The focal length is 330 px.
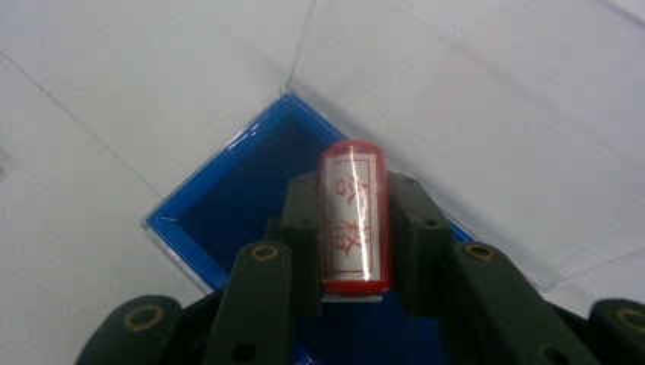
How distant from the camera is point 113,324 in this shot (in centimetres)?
5.6

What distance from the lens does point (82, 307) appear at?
0.131 meters

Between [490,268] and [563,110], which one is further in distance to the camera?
[563,110]

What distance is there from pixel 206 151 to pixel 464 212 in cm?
12.6

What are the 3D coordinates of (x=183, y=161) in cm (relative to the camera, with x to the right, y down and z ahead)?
(-6.4, -1.0, 15.4)

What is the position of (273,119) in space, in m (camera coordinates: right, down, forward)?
(-0.021, -0.028, 0.147)

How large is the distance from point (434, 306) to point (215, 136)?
0.124 m

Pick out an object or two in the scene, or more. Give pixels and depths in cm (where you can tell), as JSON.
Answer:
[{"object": "clear open case", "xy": [455, 98]}, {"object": "red stamp", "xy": [355, 221], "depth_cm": 9.1}]

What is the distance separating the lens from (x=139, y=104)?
16.2 centimetres

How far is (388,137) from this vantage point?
16.5cm

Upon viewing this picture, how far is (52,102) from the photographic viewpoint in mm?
160

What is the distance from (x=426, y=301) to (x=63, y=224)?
151 mm

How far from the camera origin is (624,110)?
181 mm

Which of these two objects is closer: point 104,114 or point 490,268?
point 490,268

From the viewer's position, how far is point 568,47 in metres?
0.193

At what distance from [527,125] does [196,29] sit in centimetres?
18.5

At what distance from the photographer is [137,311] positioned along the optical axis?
5.9 centimetres

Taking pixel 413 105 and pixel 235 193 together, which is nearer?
pixel 235 193
